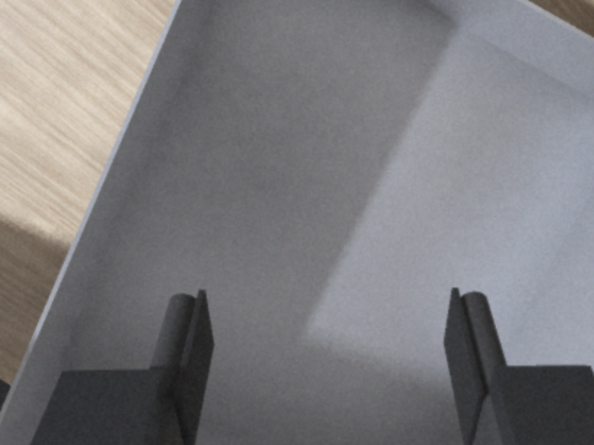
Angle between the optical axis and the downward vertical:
15 deg
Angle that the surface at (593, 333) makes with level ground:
90 deg
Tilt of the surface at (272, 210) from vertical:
90 deg
